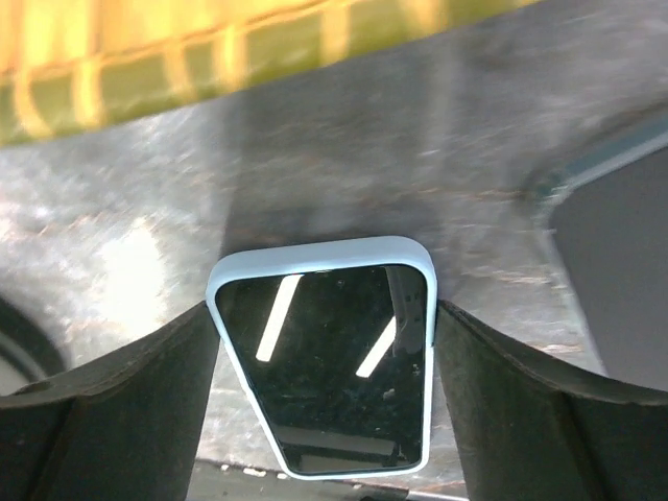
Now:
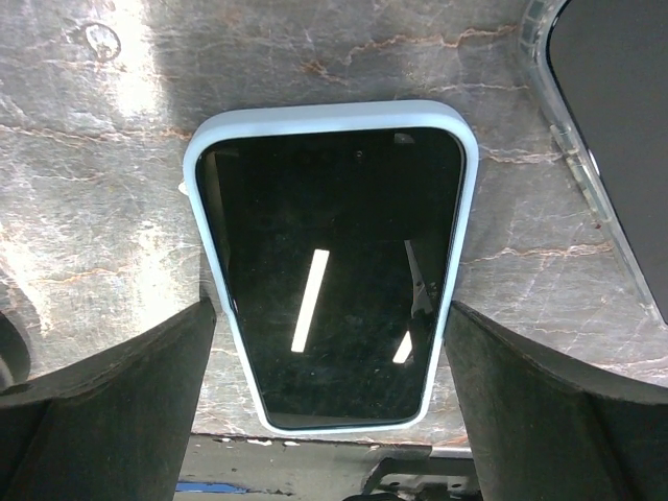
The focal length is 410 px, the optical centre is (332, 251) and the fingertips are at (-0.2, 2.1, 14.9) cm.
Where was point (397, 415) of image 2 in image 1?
[397, 463]
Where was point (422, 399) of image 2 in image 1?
[421, 449]
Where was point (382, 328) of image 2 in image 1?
[377, 398]
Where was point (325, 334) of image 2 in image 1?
[329, 403]
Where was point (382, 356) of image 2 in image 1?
[380, 418]
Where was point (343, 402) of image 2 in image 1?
[350, 451]
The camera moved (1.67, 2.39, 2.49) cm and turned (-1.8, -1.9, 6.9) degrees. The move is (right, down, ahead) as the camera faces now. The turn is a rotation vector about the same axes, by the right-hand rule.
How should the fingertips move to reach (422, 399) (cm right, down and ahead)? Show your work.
Same point in image 1: (421, 449)
Lens distortion: too large to triangulate
Depth by eye ~ 17.7 cm
Right of the camera = (x - centre x) * depth / focal length = (422 - 332) * 17.7 / 410 = 3.9 cm
Down from the camera = (y - centre y) * depth / focal length = (399 - 251) * 17.7 / 410 = 6.4 cm
From the fingertips = (right, down, depth) - fingertips = (3.9, 6.4, 17.7) - (-0.2, 2.1, 14.9) = (4.1, 4.3, 2.8) cm
Between the fingers? no
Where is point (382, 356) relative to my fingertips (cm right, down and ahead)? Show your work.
Same point in image 1: (380, 418)
Lens distortion: small
With the camera's turn undone = (380, 418) rotated by (1.8, 1.9, -6.9) degrees = (412, 396)
Parallax in y = 396 - 356 = 40 px
Pixels from centre = 396 - 251 = 145 px
Depth = (focal length * move down - pixels from centre * move ahead) / parallax = (410 * 2.39 - 145 * 2.49) / 40 = (979.9 - 361.05) / 40 = 618.85 / 40 = 15.5 cm
Right of the camera = (x - centre x) * depth / focal length = (382 - 332) * 15.5 / 410 = 1.9 cm
Down from the camera = (y - centre y) * depth / focal length = (356 - 251) * 15.5 / 410 = 4.0 cm
From the fingertips = (right, down, depth) - fingertips = (1.9, 4.0, 15.5) - (-0.2, 2.1, 14.9) = (2.1, 1.9, 0.6) cm
Between the fingers? maybe
